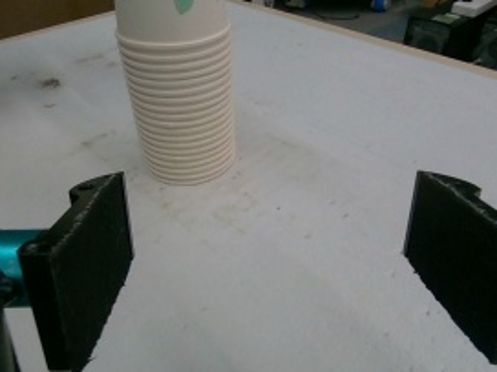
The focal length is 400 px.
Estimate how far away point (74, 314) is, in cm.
7.6
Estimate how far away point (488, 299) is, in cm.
7.9
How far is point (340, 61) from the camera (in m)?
0.448
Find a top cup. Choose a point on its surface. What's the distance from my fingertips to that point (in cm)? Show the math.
Where the fingertips would meet: pixel (268, 241), depth ~ 11.2 cm
Top cup: pixel (170, 22), depth ~ 21.9 cm
Ahead = object depth - fingertip depth = 21.9 - 11.2 = 10.7 cm
Right of the fingertips ~ -4.6 cm
Down from the fingertips ~ -11.5 cm
Total distance = sqrt(ahead**2 + right**2 + down**2) = sqrt(10.7**2 + (-4.6)**2 + (-11.5)**2) = 16.4 cm
